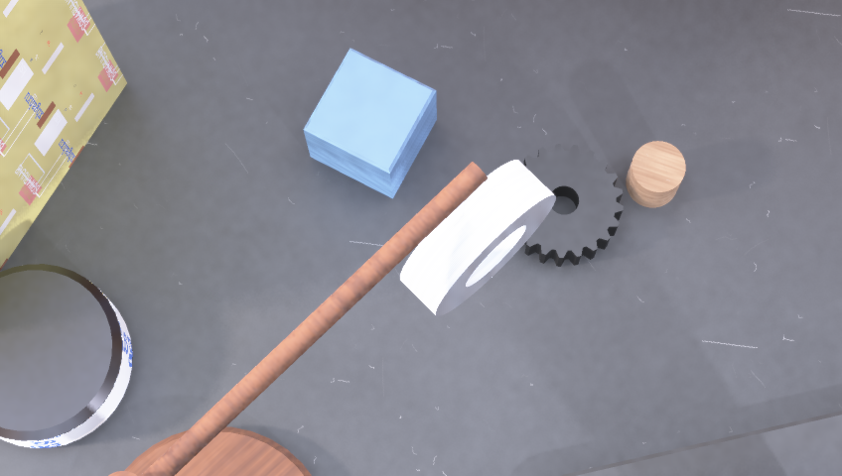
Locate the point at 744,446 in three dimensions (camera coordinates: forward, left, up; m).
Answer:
(0.797, -0.153, -0.099)

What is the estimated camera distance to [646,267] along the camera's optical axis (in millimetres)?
830

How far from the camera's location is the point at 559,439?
31.86 inches

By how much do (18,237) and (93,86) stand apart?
0.09 meters

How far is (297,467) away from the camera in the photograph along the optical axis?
2.604 feet

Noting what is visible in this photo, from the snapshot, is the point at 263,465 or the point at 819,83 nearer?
the point at 263,465

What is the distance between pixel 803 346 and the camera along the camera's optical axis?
0.82 metres

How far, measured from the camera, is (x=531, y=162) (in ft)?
2.71

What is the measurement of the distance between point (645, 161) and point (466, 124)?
95mm

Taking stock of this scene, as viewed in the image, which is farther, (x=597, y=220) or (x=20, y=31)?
(x=597, y=220)

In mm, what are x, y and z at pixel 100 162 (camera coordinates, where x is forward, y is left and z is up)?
(847, 162, 38)

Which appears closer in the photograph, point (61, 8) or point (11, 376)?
point (61, 8)

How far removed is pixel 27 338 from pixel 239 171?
13.6 centimetres

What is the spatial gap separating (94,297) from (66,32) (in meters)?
0.13

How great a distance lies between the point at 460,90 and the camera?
0.85 m

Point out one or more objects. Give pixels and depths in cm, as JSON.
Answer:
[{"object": "block", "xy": [371, 122], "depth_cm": 80.1}]

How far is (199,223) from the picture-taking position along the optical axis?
0.84m

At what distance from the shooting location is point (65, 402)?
2.565ft
